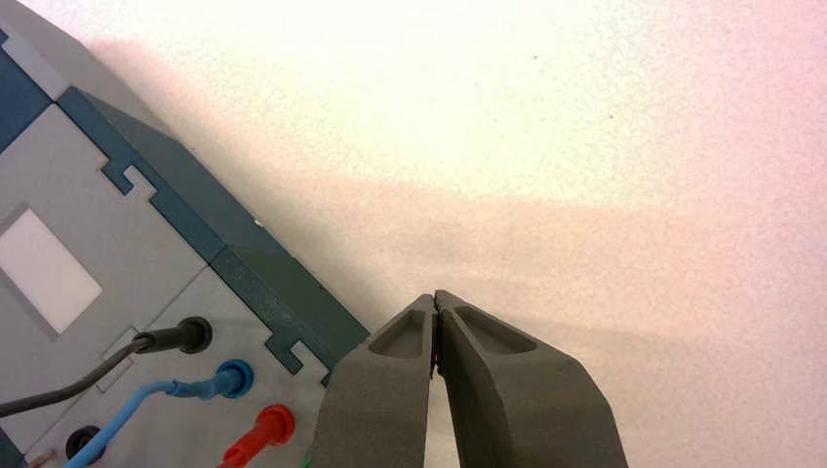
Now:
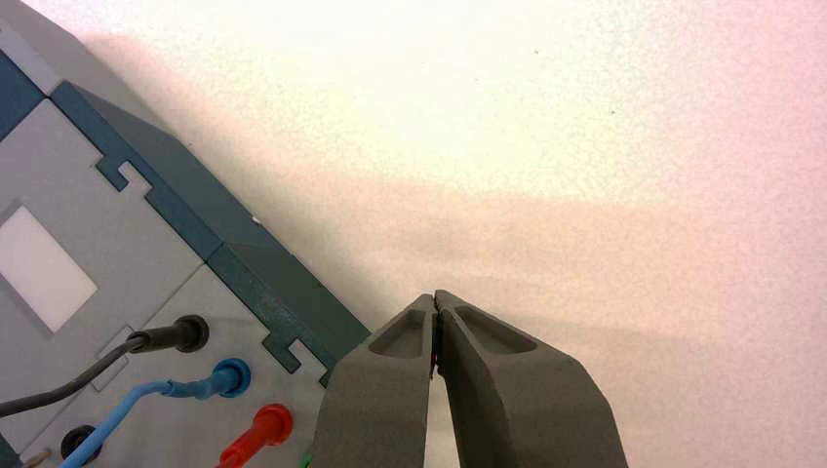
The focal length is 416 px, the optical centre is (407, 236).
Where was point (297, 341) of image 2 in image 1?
[299, 342]
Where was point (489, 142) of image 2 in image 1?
[488, 146]
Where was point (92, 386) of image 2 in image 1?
[96, 387]
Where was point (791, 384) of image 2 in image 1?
[789, 386]
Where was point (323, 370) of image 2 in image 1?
[324, 370]
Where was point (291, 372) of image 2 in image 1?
[293, 373]
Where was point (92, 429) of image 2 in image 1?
[97, 429]
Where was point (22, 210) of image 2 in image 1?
[29, 213]
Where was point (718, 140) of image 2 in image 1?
[715, 145]
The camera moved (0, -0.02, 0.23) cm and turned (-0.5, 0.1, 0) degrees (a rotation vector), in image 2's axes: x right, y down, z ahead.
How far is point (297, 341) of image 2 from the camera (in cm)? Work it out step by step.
Match in image 1: (299, 342)
Lens distortion: small
With the camera's turn undone = (299, 342) rotated by (0.5, -0.1, 0) degrees = (298, 338)
Disparity in y = 338 - 341 = -3 px, too small to triangulate
Estimated depth ~ 14.9 cm
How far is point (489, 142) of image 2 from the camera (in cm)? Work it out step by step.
Match in image 1: (488, 146)
Lens distortion: small
With the camera's turn undone = (488, 146) rotated by (0.5, -0.1, 0) degrees = (487, 142)
Disparity in x = 487 - 489 = -2 px, too small to triangulate
Estimated depth ~ 23.9 cm
